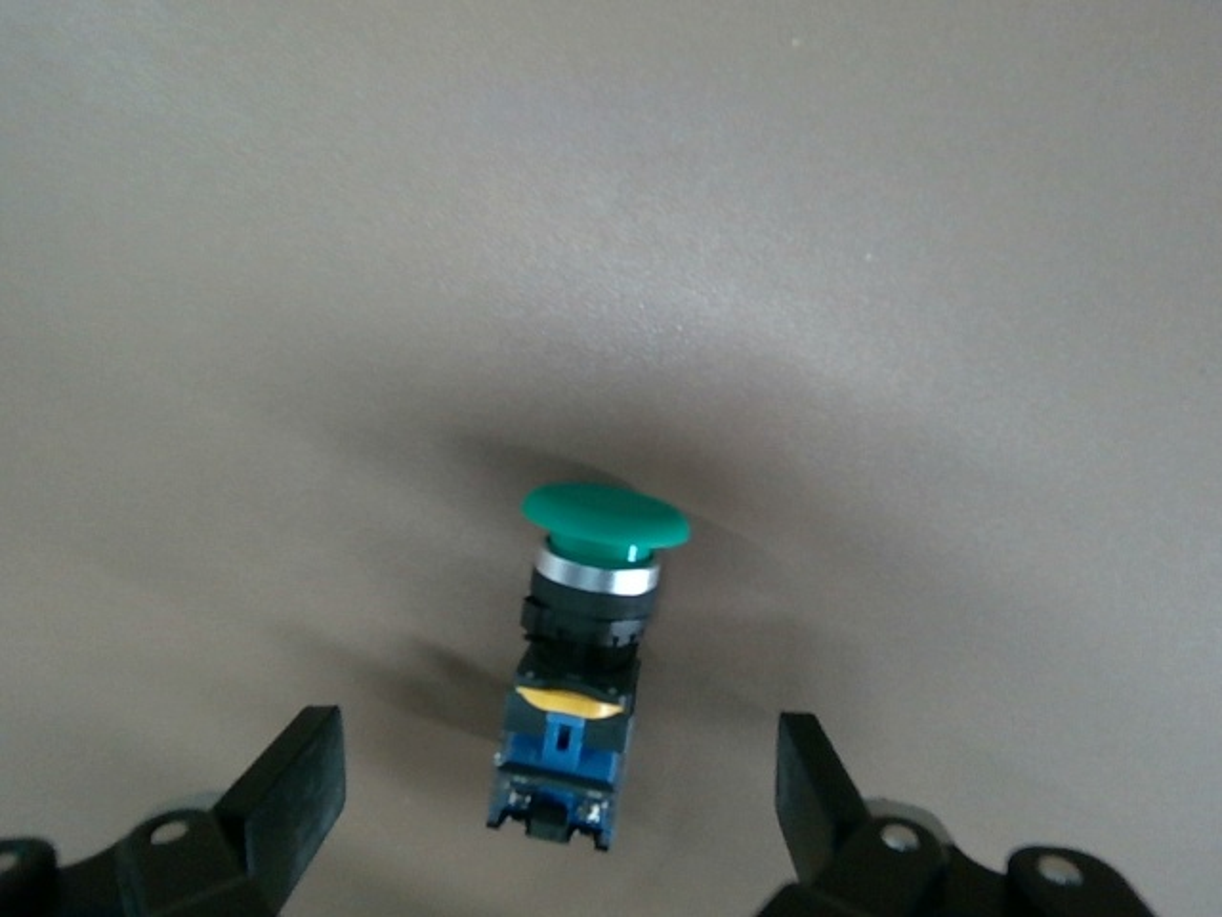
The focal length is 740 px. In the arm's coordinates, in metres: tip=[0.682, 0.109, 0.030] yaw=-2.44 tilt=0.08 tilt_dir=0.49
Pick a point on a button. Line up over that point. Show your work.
Button: at (583, 631)
Where the gripper would land: (567, 730)
Offset right in the picture ≈ 0.003 m
Offset up in the picture ≈ 0.022 m
Picture right, in the arm's axes = (cos(yaw), sin(yaw)) = (cos(-2.44), sin(-2.44)) = (-0.764, -0.645)
Picture up, in the arm's axes = (-sin(yaw), cos(yaw)) = (0.645, -0.764)
Move = offset right × picture right + offset up × picture up = 0.003 × (-0.764, -0.645) + 0.022 × (0.645, -0.764) = (0.012, -0.019) m
New position = tip + move = (0.682, 0.109) + (0.012, -0.019) = (0.694, 0.090) m
Distance to move = √(0.012² + (-0.019)²) = 0.022 m
Lined up before the move (within 0.02 m)? 0.022 ≥ 0.02, so no
